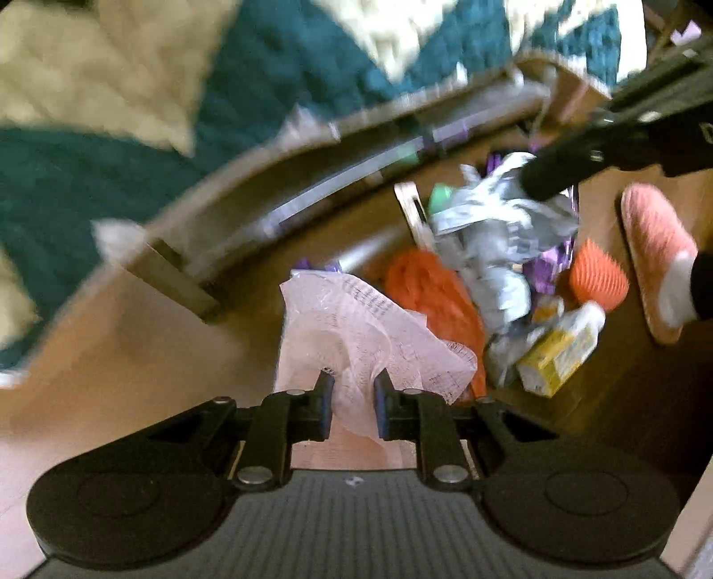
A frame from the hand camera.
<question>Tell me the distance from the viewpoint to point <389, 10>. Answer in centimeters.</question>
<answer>13.3 centimeters</answer>
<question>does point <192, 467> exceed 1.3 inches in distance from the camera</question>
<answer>Yes</answer>
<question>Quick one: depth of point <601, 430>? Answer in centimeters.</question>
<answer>33.6 centimeters</answer>
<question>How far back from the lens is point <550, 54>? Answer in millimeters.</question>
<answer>305 millimeters</answer>
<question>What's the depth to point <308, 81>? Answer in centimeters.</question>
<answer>16.0 centimeters</answer>
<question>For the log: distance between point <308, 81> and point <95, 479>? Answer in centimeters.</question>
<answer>19.8 centimeters</answer>
